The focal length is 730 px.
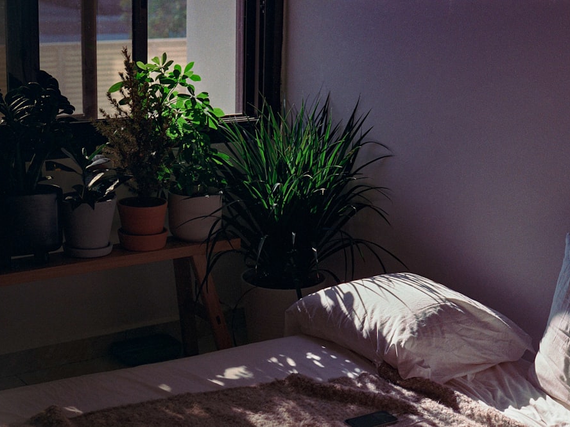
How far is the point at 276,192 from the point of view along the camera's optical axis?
2854mm

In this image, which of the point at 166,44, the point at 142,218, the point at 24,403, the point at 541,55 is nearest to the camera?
the point at 24,403

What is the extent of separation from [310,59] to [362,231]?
84 centimetres

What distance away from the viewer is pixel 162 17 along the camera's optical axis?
3126mm

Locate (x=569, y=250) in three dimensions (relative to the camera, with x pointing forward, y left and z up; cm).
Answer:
(211, -83, -11)

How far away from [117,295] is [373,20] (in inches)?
63.2

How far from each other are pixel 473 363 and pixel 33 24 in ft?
6.65

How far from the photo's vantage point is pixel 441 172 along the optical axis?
2.70 m

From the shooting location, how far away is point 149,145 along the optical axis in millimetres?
2610

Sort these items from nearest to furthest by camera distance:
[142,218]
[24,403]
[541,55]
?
[24,403], [541,55], [142,218]

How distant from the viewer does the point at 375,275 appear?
313 centimetres

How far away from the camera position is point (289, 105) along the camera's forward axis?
3488mm

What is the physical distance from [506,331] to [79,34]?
199 cm

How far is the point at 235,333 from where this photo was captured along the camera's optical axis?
3.39 meters

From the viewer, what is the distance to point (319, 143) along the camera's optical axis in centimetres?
302

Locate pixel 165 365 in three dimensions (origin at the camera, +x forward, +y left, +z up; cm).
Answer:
(218, 36, -46)

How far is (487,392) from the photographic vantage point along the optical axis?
6.76 feet

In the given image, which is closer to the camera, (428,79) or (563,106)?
(563,106)

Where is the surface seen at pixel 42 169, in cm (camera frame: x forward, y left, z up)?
(281, 94, 17)

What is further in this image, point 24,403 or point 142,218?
point 142,218

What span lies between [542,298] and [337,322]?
2.21 feet

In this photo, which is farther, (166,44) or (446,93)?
(166,44)

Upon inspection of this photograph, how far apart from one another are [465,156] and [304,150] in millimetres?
648
